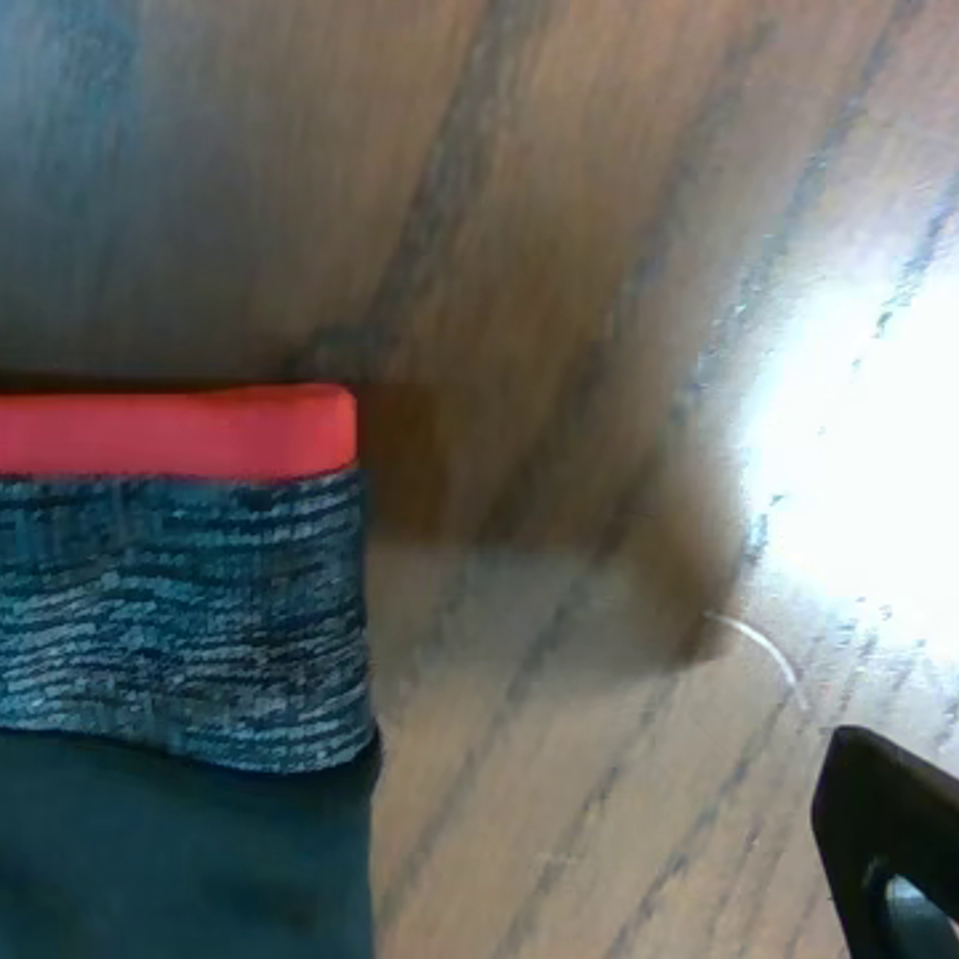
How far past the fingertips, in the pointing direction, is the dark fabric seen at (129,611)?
0.5 in.
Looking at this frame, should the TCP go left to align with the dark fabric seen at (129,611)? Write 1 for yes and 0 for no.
1
